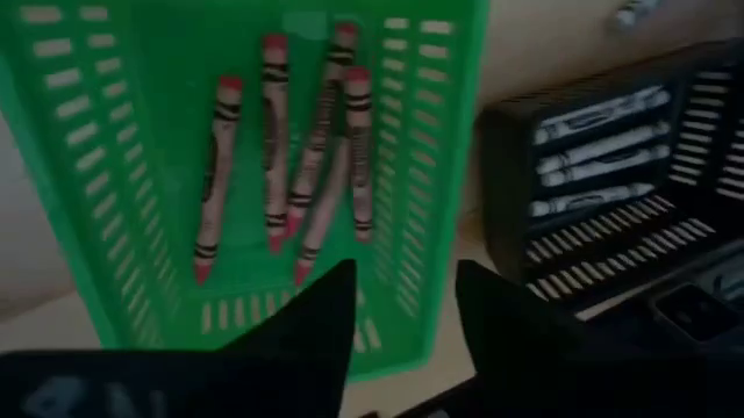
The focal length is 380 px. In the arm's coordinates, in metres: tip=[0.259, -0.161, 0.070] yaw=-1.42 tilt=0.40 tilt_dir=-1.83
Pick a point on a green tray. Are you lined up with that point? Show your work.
Green tray: pixel (114, 63)
Spot straight below the gripper: (339, 184)
Offset right in the picture ≈ -0.071 m
Offset up in the picture ≈ 0.055 m
Picture right, in the arm's axes = (cos(yaw), sin(yaw)) = (cos(-1.42), sin(-1.42)) = (0.150, -0.989)
Picture up, in the arm's axes = (-sin(yaw), cos(yaw)) = (0.989, 0.150)
Move = offset right × picture right + offset up × picture up = -0.071 × (0.150, -0.989) + 0.055 × (0.989, 0.150) = (0.044, 0.078) m
New position = tip + move = (0.259, -0.161) + (0.044, 0.078) = (0.303, -0.083) m
Distance to move = √(0.044² + 0.078²) = 0.090 m
Lined up (within 0.02 m)? 0.090 ≥ 0.02, so no
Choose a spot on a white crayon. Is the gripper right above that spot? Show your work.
White crayon: pixel (572, 202)
Spot straight below the gripper: (339, 184)
Offset right in the picture ≈ 0.133 m
Offset up in the picture ≈ -0.029 m
Picture right, in the arm's axes = (cos(yaw), sin(yaw)) = (cos(-1.42), sin(-1.42)) = (0.150, -0.989)
Picture up, in the arm's axes = (-sin(yaw), cos(yaw)) = (0.989, 0.150)
Move = offset right × picture right + offset up × picture up = 0.133 × (0.150, -0.989) + (-0.029) × (0.989, 0.150) = (-0.009, -0.136) m
New position = tip + move = (0.259, -0.161) + (-0.009, -0.136) = (0.250, -0.297) m
Distance to move = √((-0.009)² + (-0.136)²) = 0.136 m
Lined up (within 0.02 m)? 0.136 ≥ 0.02, so no
